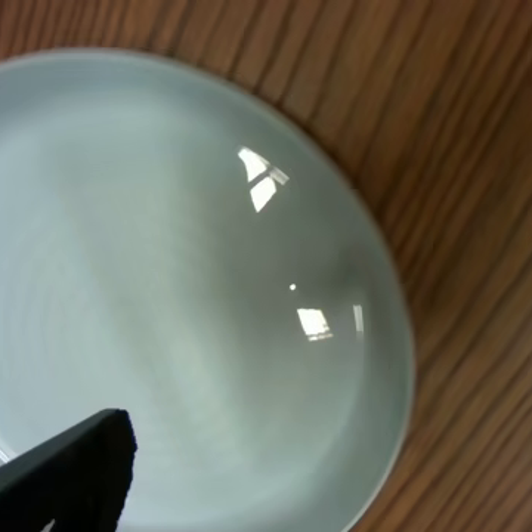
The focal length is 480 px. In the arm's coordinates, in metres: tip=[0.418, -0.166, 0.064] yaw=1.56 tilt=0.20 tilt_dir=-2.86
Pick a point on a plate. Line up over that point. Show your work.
Plate: at (129, 260)
Going straight down, the gripper lands at: (346, 317)
Gap right in the picture ~ -0.075 m
Gap up in the picture ~ 0.018 m
Picture right, in the arm's axes = (cos(yaw), sin(yaw)) = (cos(1.56), sin(1.56)) = (0.011, 1.000)
Picture up, in the arm's axes = (-sin(yaw), cos(yaw)) = (-1.000, 0.011)
Move = gap right * picture right + gap up * picture up = -0.075 * (0.011, 1.000) + 0.018 * (-1.000, 0.011) = (-0.019, -0.075) m
Goal = tip + move = (0.418, -0.166) + (-0.019, -0.075) = (0.399, -0.241) m
Length of the move = sqrt((-0.019)**2 + (-0.075)**2) = 0.077 m
Lined up before the move (within 0.02 m)? 0.077 >= 0.02, so no
